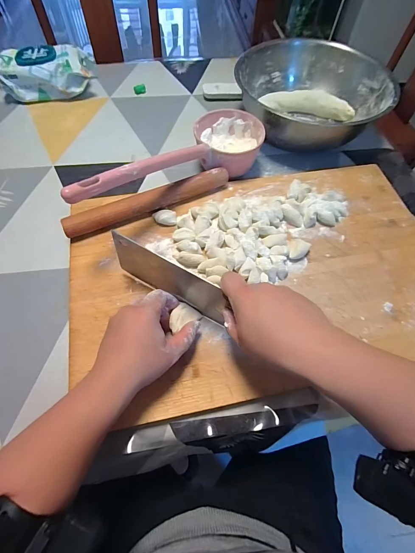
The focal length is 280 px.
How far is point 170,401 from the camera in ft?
1.11

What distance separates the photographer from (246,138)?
535 mm

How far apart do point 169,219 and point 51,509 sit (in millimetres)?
354

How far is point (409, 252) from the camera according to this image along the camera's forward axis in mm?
452

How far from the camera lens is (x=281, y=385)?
1.142 ft

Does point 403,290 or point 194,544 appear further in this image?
point 403,290

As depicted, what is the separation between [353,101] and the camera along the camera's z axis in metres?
0.62

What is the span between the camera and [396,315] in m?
0.40

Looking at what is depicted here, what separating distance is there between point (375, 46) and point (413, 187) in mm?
1673

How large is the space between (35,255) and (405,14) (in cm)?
212.7

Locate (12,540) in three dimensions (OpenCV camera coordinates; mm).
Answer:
(-145, 197, 212)

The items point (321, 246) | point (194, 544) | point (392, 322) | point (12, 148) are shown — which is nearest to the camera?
point (194, 544)

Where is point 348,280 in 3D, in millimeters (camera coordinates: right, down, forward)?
(208, 5, 421)

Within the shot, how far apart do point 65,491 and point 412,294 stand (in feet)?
1.56

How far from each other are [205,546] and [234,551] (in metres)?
0.05

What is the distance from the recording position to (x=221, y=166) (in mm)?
484

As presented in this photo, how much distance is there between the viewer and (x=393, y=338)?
38.1 cm

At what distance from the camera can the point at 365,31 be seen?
167.8 cm

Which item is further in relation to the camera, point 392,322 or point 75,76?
point 75,76

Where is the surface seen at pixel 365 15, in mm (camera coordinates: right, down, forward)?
(905, -1497, 1636)

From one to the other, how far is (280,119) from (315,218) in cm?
18.9

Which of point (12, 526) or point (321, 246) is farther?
point (321, 246)

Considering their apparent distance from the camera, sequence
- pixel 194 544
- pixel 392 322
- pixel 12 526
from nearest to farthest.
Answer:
pixel 12 526
pixel 194 544
pixel 392 322
